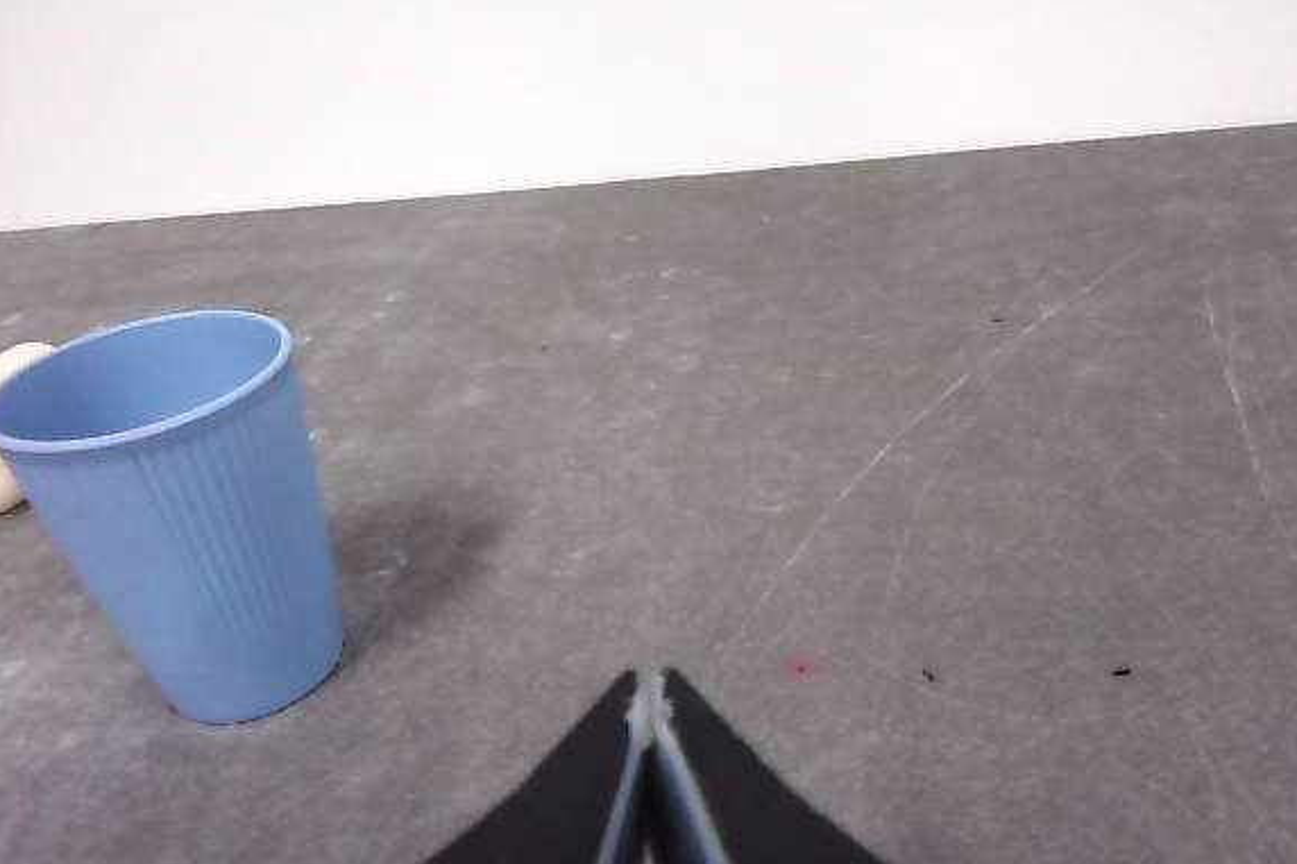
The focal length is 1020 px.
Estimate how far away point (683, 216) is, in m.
0.659
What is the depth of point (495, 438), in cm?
44.4
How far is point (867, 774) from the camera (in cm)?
26.7
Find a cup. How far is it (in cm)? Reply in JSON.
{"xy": [182, 509], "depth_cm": 25.3}
